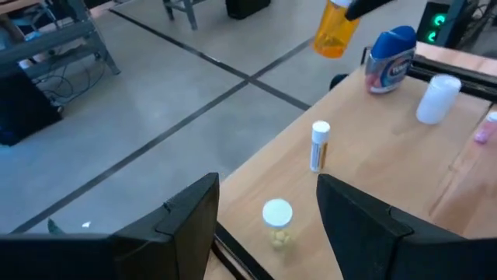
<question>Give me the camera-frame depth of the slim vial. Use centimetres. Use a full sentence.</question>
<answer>The slim vial sits 28.1 centimetres from the camera.</answer>
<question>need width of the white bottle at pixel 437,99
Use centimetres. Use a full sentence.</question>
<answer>The true width of the white bottle at pixel 437,99 is 3.8 centimetres.</answer>
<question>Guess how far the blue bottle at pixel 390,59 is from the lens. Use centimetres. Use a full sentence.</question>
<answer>Along the camera's viewing axis, the blue bottle at pixel 390,59 is 35.7 centimetres out.</answer>
